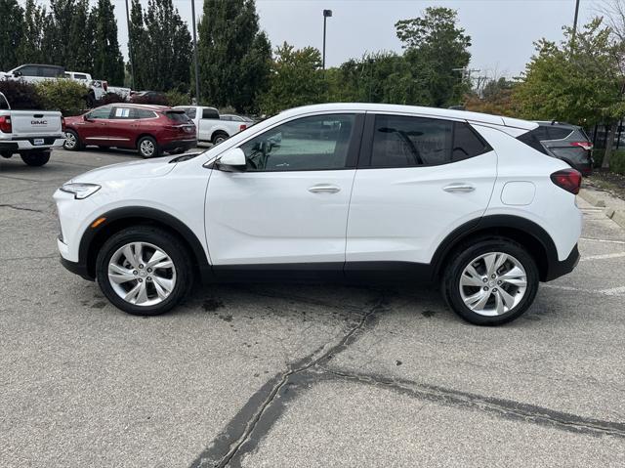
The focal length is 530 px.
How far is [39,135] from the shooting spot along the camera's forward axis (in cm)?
1150

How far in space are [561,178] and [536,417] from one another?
1868mm

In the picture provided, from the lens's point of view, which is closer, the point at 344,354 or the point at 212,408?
the point at 212,408

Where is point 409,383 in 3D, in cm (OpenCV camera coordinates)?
(61, 94, 332)

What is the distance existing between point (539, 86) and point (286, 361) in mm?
16860

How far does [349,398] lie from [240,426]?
2.22 feet

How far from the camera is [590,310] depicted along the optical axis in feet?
15.3

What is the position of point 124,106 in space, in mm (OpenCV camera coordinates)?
(-5718, -3862, 15977)

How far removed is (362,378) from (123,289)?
6.78 ft

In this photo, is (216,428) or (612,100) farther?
(612,100)

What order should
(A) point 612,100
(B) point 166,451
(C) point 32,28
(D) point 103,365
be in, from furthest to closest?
(C) point 32,28
(A) point 612,100
(D) point 103,365
(B) point 166,451

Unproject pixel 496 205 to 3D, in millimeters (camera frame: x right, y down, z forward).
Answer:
(1385, -213, 3951)

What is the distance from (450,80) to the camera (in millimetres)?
48719

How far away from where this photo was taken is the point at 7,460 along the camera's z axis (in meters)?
2.51

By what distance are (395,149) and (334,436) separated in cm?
219

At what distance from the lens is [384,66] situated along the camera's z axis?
3081cm

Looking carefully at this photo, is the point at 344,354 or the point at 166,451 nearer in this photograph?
the point at 166,451

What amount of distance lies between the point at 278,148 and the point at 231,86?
28.6m

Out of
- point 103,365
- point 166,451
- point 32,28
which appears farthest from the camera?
point 32,28

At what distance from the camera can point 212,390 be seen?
3176mm

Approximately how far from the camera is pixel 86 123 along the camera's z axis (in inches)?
646

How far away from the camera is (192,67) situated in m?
33.1

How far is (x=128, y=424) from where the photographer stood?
282 centimetres
